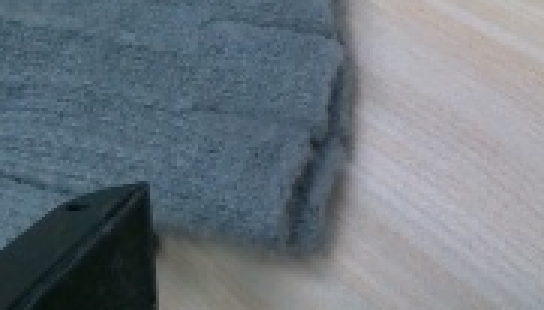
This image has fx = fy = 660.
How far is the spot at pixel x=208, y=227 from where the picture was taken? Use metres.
Somewhere near 0.135 metres.
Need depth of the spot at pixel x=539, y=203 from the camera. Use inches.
5.0 inches or so.
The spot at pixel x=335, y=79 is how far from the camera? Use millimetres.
I'd say 146 millimetres.
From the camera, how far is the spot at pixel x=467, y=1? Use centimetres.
About 15.6 centimetres from the camera.
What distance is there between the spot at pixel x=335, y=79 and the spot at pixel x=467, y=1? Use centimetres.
That's roughly 4.1 centimetres.
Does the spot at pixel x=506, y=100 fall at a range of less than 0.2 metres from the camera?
yes
